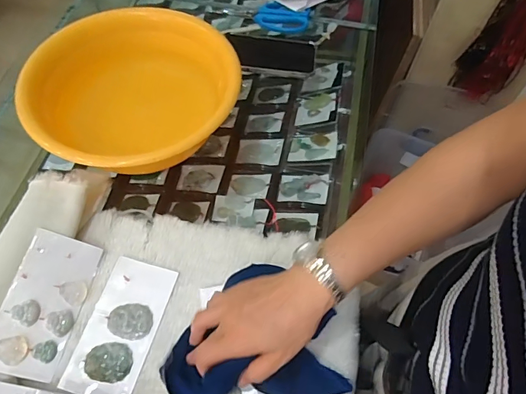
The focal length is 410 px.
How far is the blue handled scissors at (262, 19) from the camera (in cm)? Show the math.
Opposite edges: (211, 20), (311, 25)
Physical size across the view ≈ 18.0 cm
Size in the image = √((311 − 211)² + (25 − 20)²) = 100 px
Distance from the camera = focal length × physical size / size in the image = 410 × 18.0 / 100 = 73.8 cm
